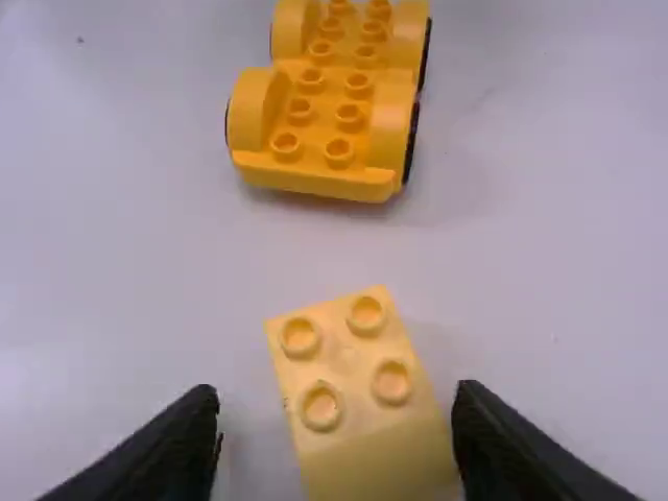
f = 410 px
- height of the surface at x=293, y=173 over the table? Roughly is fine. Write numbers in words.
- twenty-one millimetres
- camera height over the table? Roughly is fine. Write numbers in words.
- one hundred fourteen millimetres
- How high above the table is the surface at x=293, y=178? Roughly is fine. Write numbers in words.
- nineteen millimetres
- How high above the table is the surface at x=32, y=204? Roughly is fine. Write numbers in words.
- zero millimetres
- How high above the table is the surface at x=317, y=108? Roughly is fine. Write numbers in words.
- twenty-three millimetres
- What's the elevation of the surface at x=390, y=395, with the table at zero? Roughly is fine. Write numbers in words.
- twenty-six millimetres
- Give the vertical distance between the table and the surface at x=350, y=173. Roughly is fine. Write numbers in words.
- twenty-two millimetres
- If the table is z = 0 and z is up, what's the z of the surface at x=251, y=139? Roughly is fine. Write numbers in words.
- twenty-five millimetres
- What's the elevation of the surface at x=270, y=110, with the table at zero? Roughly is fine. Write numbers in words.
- twenty-nine millimetres
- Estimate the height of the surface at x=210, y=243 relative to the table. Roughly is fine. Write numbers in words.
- zero millimetres
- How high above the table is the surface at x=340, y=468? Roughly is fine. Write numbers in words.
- twenty-two millimetres
